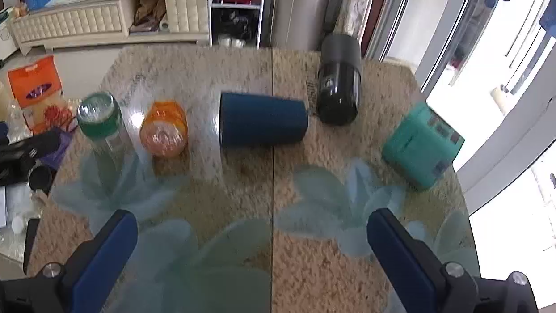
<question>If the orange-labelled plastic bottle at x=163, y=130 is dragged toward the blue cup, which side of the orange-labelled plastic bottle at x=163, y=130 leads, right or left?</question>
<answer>Right</answer>
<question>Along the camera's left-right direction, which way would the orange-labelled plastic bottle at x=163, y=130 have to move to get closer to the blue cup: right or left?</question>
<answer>Right</answer>
